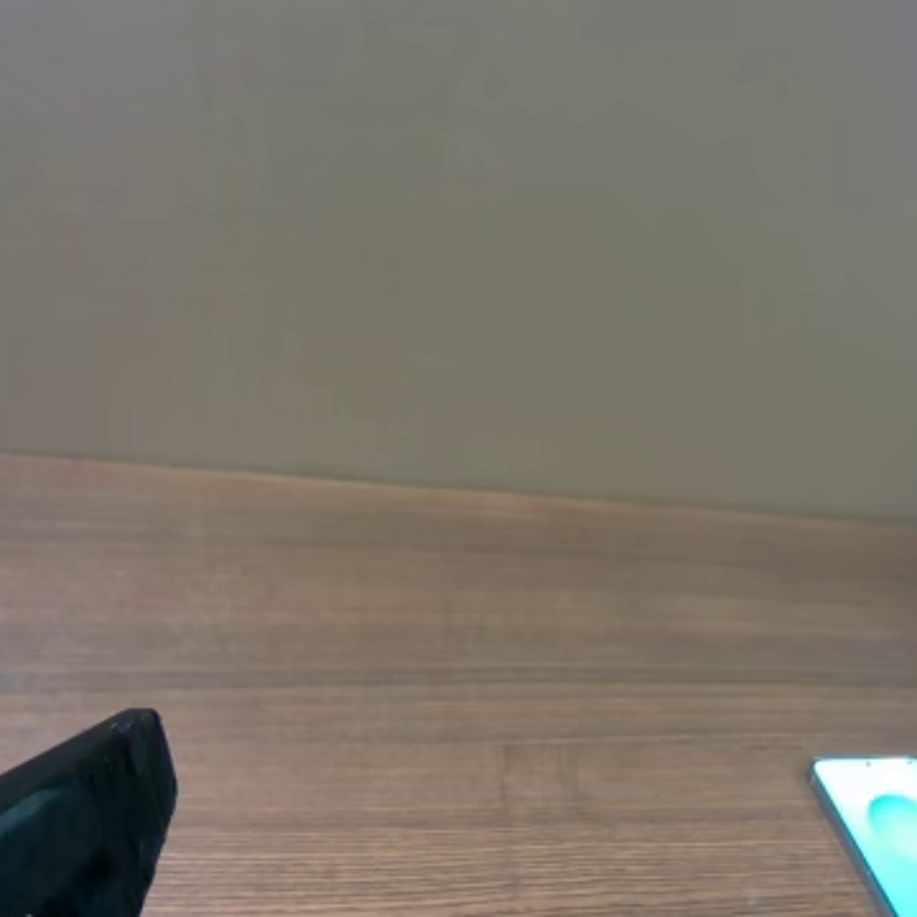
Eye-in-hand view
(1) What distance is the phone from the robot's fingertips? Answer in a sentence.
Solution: The phone is located 38cm from the end effector's fingertips.
